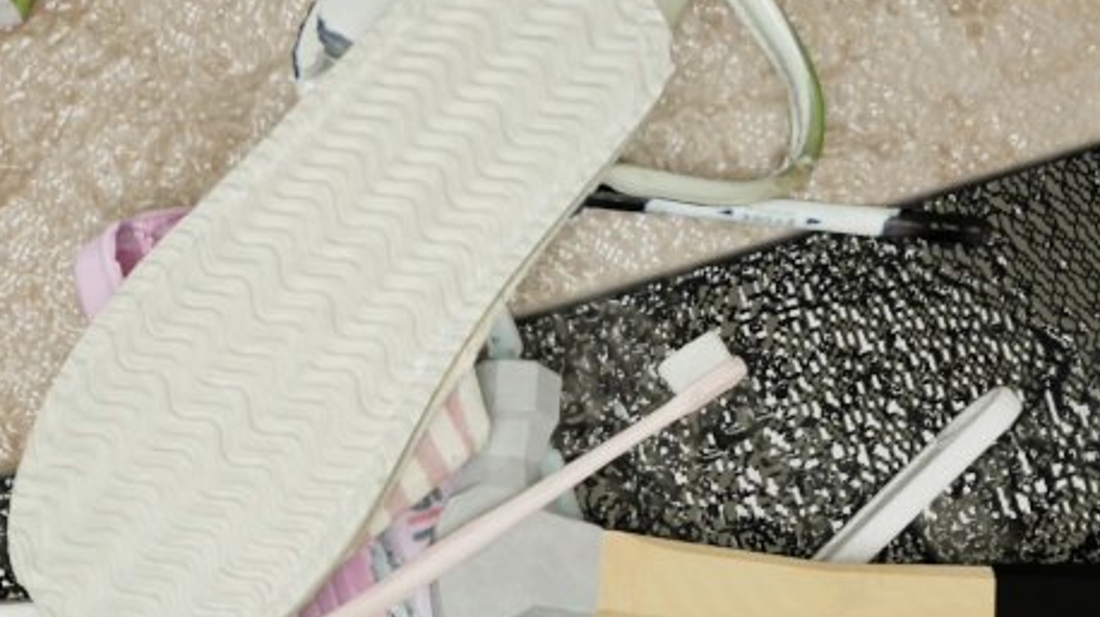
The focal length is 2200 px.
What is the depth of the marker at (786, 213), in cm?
77.8
